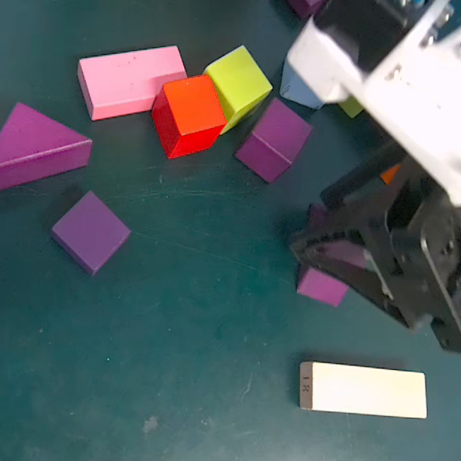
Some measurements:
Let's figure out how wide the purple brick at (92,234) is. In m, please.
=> 0.03 meters
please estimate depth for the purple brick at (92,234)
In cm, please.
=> 24 centimeters
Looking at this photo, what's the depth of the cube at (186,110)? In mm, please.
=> 256 millimeters
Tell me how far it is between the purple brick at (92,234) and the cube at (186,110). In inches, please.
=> 3 inches
